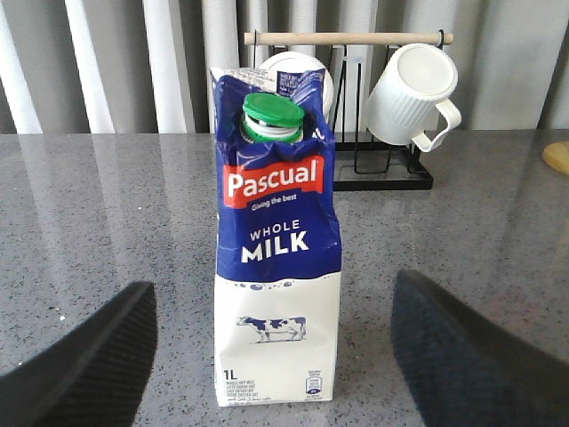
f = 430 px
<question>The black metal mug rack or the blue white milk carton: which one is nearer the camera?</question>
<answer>The blue white milk carton</answer>
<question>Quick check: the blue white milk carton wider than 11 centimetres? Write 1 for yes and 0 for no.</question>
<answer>0</answer>
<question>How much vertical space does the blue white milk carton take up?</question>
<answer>20.0 centimetres</answer>
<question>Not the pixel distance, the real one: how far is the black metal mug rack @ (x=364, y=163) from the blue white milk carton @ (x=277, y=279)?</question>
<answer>41.2 centimetres</answer>
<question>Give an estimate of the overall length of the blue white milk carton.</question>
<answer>20.4 centimetres</answer>
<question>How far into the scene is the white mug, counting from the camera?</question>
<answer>47.1 centimetres</answer>
